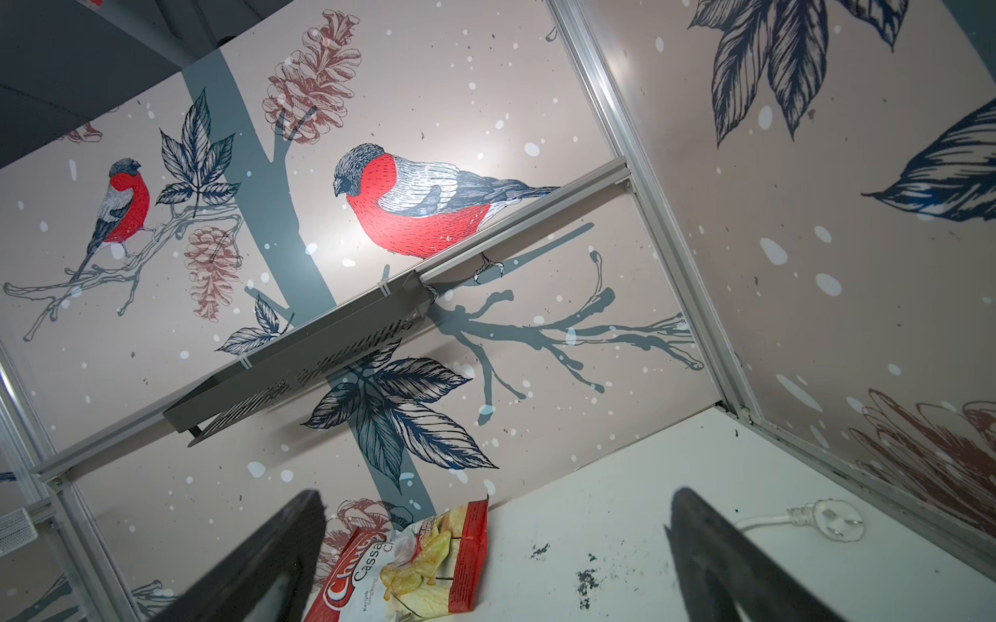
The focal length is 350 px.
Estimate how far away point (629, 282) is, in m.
0.62
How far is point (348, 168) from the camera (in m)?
0.65
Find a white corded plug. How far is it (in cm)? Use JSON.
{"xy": [828, 514], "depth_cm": 31.6}
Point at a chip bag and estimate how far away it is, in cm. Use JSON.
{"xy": [410, 575], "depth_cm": 49.5}
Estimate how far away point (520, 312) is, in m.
0.64
